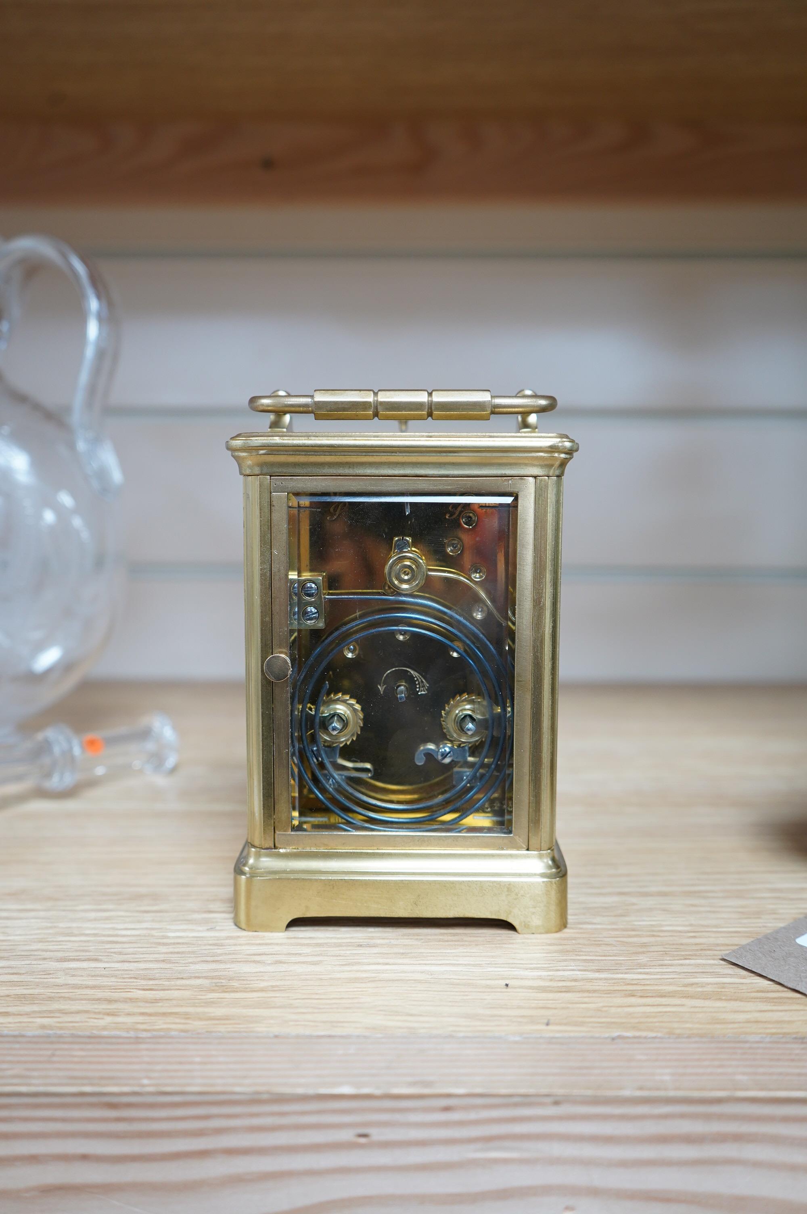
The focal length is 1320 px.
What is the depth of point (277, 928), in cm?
35.0
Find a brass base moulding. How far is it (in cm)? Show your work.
Pixel: (400, 888)
Opposite edges: (235, 885), (566, 888)
Apparent size = √((566 - 235)² + (888 - 885)²) = 331 px
Physical size ≈ 8.7 cm
Distance = focal length × physical size / apparent size = 1320 × 8.7 / 331 = 34.7 cm
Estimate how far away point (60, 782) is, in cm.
46.0
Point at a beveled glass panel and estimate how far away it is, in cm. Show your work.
Pixel: (402, 662)
Opposite edges: (399, 494), (404, 832)
Apparent size = √((404 - 399)² + (832 - 494)²) = 338 px
Physical size ≈ 9.0 cm
Distance = focal length × physical size / apparent size = 1320 × 9.0 / 338 = 35.1 cm
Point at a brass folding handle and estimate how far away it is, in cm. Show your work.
Pixel: (403, 405)
Opposite edges: (250, 405), (556, 405)
Apparent size = 556 - 250 = 306 px
Physical size ≈ 7.9 cm
Distance = focal length × physical size / apparent size = 1320 × 7.9 / 306 = 34.1 cm
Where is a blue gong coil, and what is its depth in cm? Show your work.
Pixel: (342, 783)
Opposite edges: (388, 829), (420, 599)
Apparent size = √((420 - 388)² + (829 - 599)²) = 232 px
Physical size ≈ 6.2 cm
Distance = focal length × physical size / apparent size = 1320 × 6.2 / 232 = 35.3 cm
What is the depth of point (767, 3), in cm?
46.0
